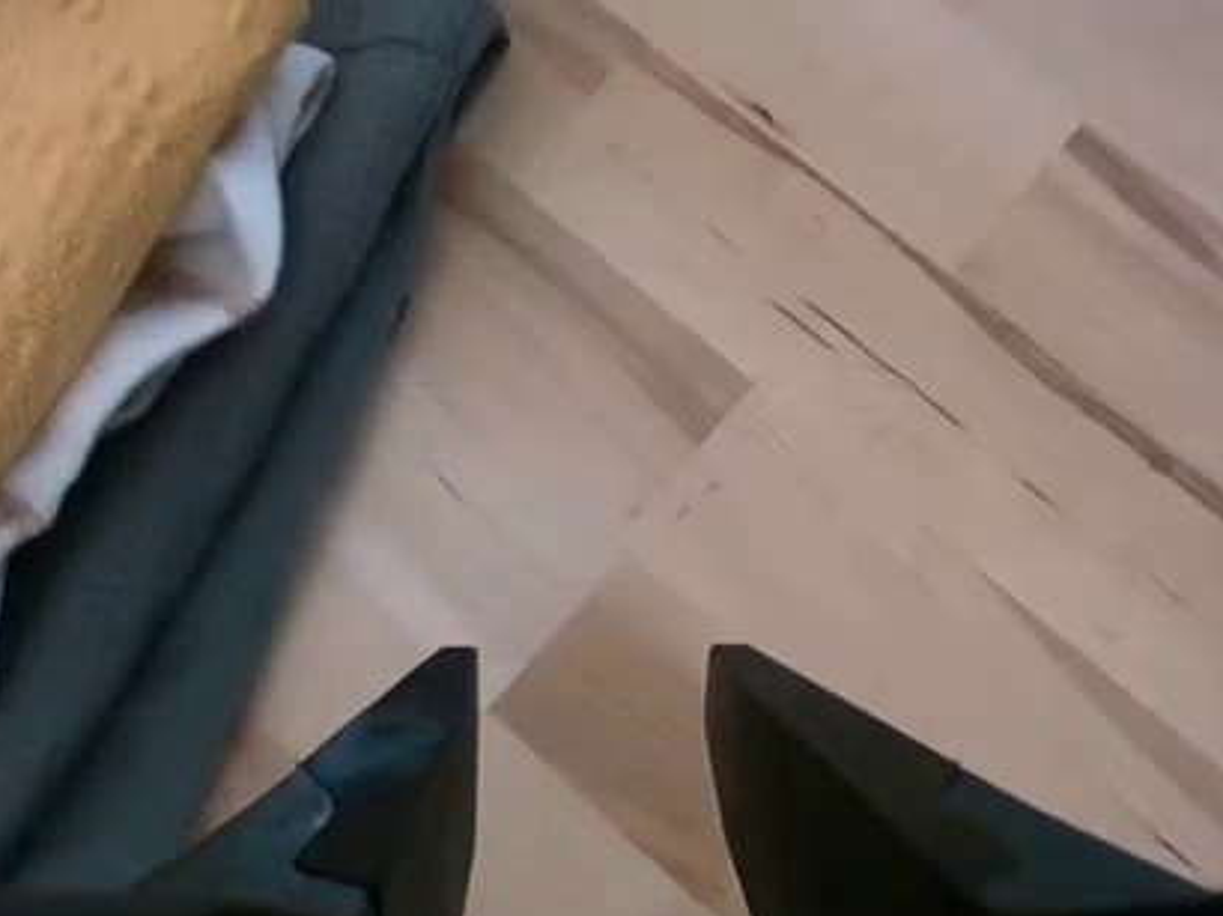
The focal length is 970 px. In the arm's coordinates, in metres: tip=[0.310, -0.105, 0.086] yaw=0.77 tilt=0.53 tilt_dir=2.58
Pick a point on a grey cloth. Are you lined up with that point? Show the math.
Grey cloth: pixel (243, 508)
Spot straight below the gripper: (621, 696)
Gap right in the image ≈ -0.078 m
Gap up in the image ≈ 0.039 m
Image right, in the arm's axes = (cos(yaw), sin(yaw)) = (cos(0.77), sin(0.77)) = (0.718, 0.696)
Image up, in the arm's axes = (-sin(yaw), cos(yaw)) = (-0.696, 0.718)
Move = gap right · image right + gap up · image up = -0.078 · (0.718, 0.696) + 0.039 · (-0.696, 0.718) = (-0.083, -0.026) m
Goal = tip + move = (0.310, -0.105) + (-0.083, -0.026) = (0.227, -0.131) m
Length of the move = √((-0.083)² + (-0.026)²) = 0.087 m
Lined up (within 0.02 m)? 0.087 ≥ 0.02, so no
